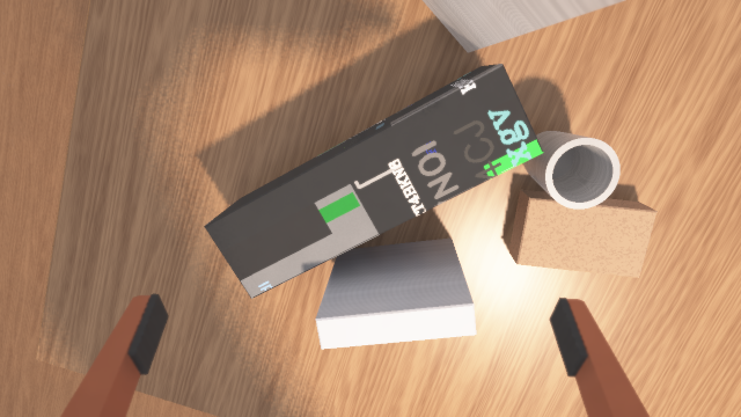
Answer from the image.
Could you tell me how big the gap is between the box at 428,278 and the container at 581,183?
2 inches

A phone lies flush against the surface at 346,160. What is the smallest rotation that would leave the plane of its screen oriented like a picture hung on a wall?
90 deg

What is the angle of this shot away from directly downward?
16 deg

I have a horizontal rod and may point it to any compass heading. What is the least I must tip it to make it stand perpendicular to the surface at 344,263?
0 deg

